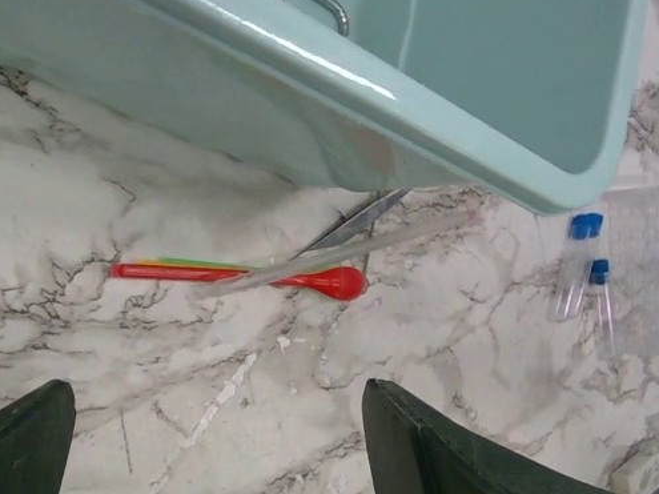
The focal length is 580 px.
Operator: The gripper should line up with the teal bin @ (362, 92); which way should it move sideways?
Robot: Right.
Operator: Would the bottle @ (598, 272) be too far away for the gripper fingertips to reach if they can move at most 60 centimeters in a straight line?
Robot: No.
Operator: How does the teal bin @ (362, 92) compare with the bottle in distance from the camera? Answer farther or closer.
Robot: Closer.
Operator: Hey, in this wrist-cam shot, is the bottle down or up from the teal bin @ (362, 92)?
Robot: Down.
